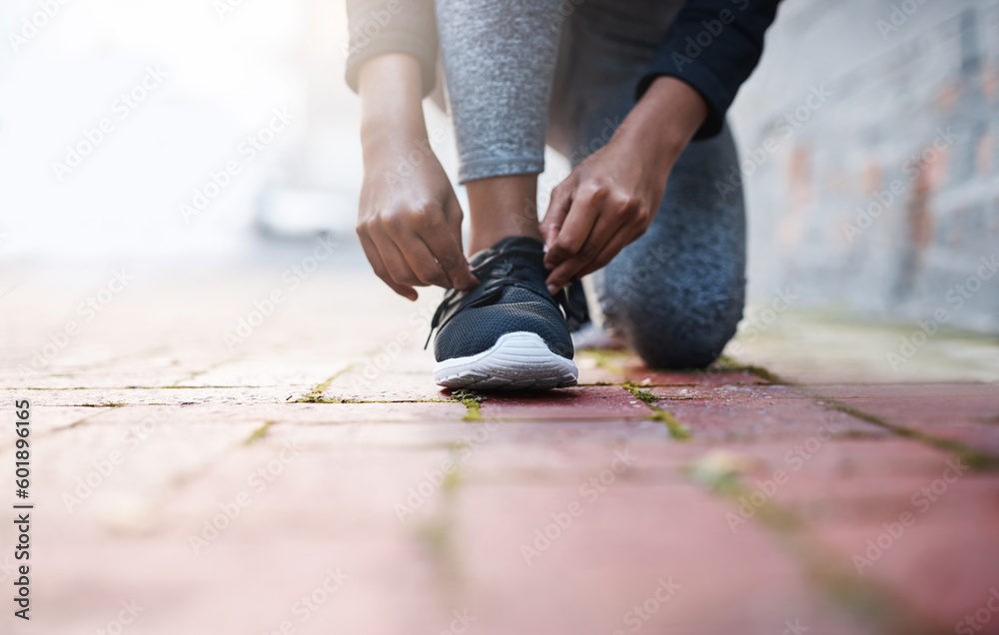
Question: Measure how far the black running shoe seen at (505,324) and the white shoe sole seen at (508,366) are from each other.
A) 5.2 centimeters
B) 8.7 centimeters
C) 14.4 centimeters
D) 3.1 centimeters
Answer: D

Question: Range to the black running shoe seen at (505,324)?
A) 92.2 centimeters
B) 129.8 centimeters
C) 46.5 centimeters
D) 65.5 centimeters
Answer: D

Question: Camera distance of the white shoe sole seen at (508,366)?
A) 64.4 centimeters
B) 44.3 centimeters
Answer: A

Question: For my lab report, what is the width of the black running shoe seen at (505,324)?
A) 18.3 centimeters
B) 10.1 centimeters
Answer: B

